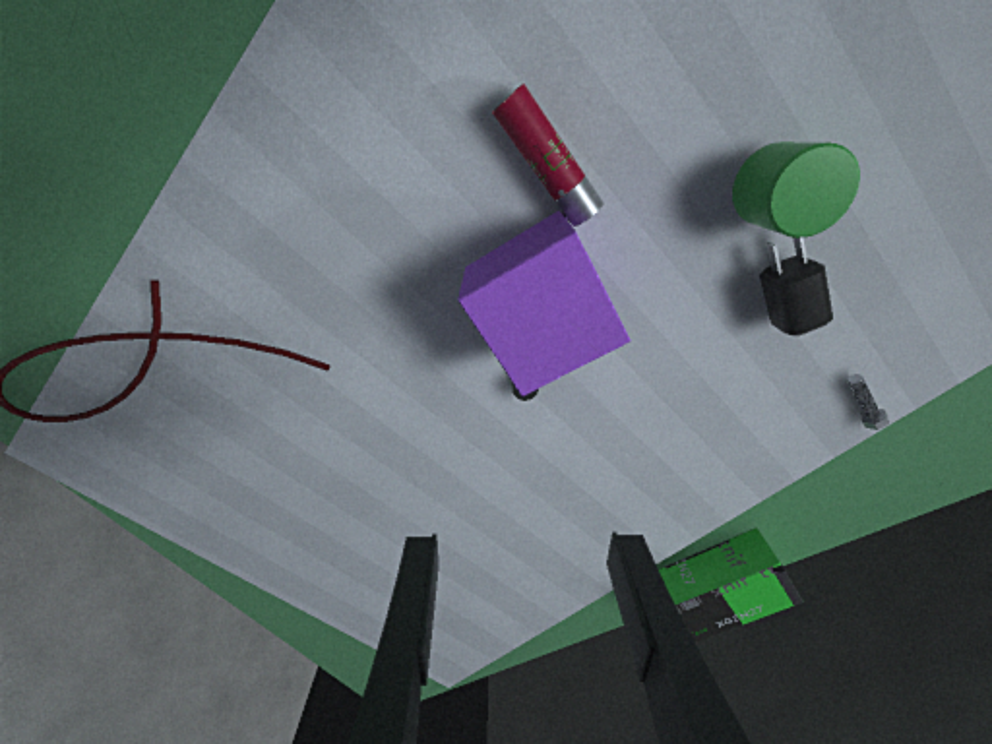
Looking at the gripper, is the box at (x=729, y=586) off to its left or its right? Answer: right
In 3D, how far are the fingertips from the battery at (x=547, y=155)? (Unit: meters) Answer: 0.174
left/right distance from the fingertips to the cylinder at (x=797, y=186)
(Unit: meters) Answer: right 0.128
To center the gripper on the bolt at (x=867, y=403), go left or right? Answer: right
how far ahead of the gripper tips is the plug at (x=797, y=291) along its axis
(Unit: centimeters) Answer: 14.3
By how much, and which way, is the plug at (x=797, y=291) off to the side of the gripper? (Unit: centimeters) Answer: right 14.9
